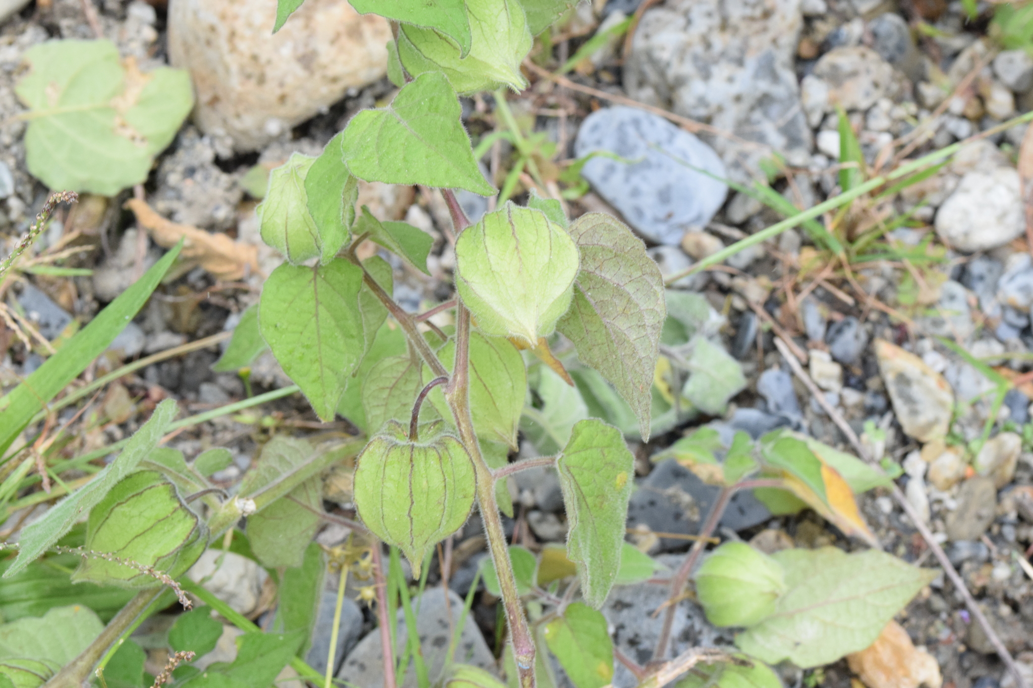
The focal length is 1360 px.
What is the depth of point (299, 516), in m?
0.314
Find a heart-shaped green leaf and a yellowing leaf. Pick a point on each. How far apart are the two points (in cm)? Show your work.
Heart-shaped green leaf: at (617, 309), depth: about 26.6 cm
Yellowing leaf: at (595, 503), depth: about 27.3 cm
Offset in the image plane: about 3.9 cm
Depth offset = 27.3 - 26.6 = 0.7 cm
Straight-line distance = sqrt(offset in the image plane^2 + depth offset^2) = sqrt(3.9^2 + 0.7^2) = 4.0 cm
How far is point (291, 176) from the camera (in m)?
0.269
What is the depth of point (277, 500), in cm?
31.3
